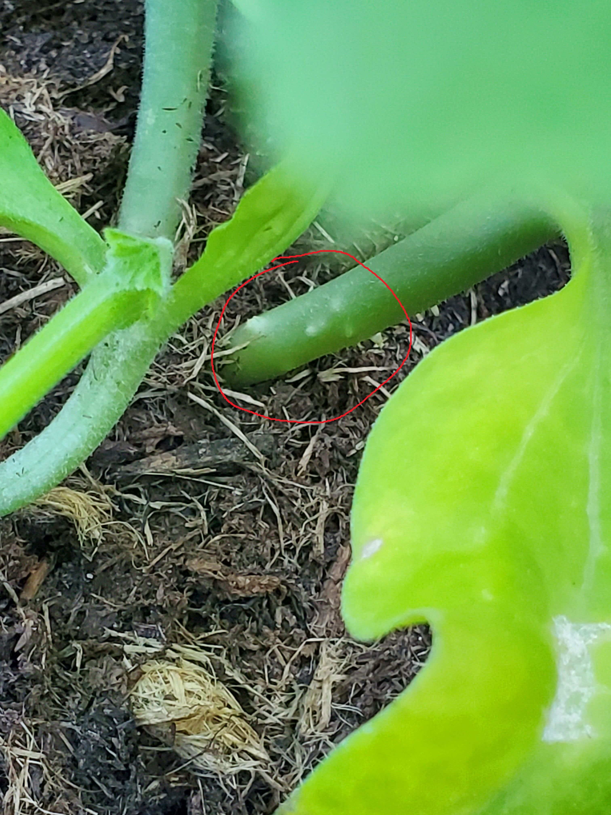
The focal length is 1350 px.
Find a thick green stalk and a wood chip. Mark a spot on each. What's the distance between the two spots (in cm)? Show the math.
Thick green stalk: at (403, 271), depth ≈ 25.8 cm
Wood chip: at (234, 579), depth ≈ 28.5 cm
Offset across the image ≈ 7.1 cm
Depth offset = 28.5 - 25.8 = 2.7 cm
Straight-line distance = √(offset across the image² + depth offset²) = √(7.1² + 2.7²) = 7.6 cm
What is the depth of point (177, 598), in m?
0.28
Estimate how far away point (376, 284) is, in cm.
26.1
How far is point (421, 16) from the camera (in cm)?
14.5
